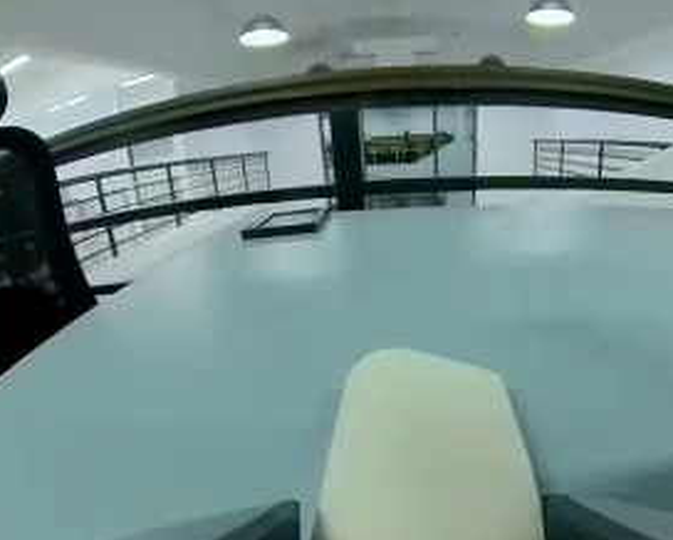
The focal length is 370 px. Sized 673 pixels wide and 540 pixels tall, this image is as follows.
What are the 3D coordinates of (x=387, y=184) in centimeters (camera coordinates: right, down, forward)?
(10.2, -18.0, 77.5)

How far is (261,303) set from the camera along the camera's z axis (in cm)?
30.3

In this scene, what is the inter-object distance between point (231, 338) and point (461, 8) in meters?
5.540

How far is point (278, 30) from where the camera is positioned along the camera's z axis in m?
3.465

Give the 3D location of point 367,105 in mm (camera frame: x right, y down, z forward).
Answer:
(53, -327, 722)

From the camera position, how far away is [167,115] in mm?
777

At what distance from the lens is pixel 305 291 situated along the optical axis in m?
0.317

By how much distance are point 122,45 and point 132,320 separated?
13.822 feet

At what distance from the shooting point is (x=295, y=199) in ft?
2.719

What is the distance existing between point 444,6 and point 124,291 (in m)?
5.428

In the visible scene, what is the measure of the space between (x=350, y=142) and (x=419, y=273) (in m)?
0.497

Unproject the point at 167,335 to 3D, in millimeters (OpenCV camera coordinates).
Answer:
(-126, 46, 270)

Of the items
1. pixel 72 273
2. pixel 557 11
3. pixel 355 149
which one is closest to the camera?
pixel 72 273

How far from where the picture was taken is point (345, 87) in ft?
2.295

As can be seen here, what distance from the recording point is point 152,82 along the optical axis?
4558 millimetres

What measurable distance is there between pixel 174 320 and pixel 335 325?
0.452ft

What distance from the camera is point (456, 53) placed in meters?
5.121

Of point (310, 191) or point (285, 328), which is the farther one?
point (310, 191)

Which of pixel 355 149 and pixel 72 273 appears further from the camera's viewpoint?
pixel 355 149

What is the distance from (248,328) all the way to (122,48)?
14.135 feet

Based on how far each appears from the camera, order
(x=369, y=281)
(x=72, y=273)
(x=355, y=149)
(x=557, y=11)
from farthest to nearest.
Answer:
(x=557, y=11)
(x=355, y=149)
(x=72, y=273)
(x=369, y=281)

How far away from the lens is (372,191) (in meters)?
0.779

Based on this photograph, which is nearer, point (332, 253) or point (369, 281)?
point (369, 281)
